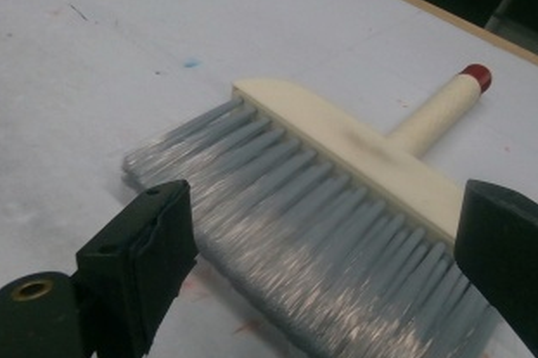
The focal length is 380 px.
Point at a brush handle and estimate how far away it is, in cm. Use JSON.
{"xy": [450, 102], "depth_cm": 23.1}
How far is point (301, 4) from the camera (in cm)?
33.1
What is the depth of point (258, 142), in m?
0.171
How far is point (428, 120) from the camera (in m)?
0.217
